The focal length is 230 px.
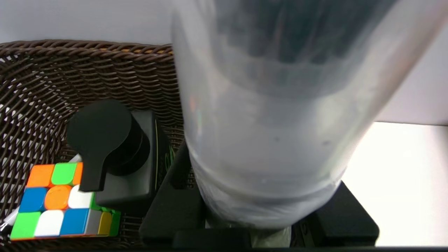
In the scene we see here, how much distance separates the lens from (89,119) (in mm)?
114

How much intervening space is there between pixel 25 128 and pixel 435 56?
38.0 cm

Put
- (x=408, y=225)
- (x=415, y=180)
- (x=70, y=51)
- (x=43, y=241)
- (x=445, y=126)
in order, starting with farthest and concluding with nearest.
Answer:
(x=445, y=126) → (x=415, y=180) → (x=408, y=225) → (x=70, y=51) → (x=43, y=241)

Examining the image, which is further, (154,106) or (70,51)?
(154,106)

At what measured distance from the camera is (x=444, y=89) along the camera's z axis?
21.3 centimetres

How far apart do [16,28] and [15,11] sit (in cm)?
2.2

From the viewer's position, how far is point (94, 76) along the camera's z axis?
0.708 ft

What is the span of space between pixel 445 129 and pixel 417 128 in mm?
30

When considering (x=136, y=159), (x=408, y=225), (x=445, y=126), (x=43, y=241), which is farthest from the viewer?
(x=445, y=126)

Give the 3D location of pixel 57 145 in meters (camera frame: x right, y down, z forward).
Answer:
(-0.186, 0.023, 0.254)

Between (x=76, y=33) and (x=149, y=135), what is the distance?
13.1cm

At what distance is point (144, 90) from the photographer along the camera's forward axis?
22.8 cm

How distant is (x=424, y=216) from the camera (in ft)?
0.725

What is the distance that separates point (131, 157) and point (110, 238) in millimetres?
129

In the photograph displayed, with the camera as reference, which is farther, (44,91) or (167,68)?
(44,91)

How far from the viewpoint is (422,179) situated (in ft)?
0.784

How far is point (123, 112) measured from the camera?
0.116 metres

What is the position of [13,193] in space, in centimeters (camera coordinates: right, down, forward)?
(-19.7, 6.5, 21.2)

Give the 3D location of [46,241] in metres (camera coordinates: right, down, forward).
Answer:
(-0.135, 0.090, 0.172)

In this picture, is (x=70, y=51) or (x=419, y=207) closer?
(x=70, y=51)

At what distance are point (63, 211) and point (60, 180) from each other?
25mm

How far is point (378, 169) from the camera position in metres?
0.248

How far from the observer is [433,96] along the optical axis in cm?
22.3
